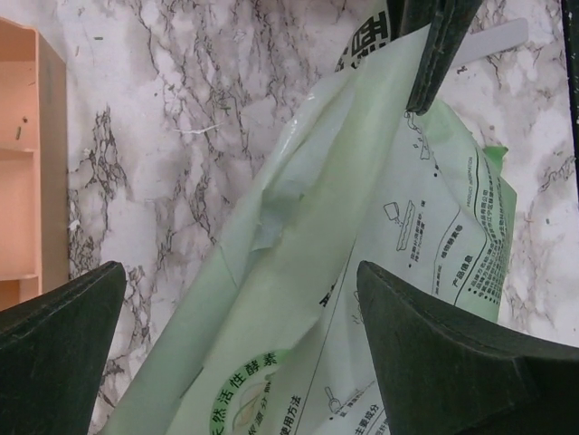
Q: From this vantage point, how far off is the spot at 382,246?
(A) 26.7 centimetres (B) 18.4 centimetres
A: B
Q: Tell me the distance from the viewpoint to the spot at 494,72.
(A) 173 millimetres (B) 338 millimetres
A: B
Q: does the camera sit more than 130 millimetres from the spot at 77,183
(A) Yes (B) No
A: A
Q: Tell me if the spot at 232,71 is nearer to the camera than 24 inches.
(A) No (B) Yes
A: B
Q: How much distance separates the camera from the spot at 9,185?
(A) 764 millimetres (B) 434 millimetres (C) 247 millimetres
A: C
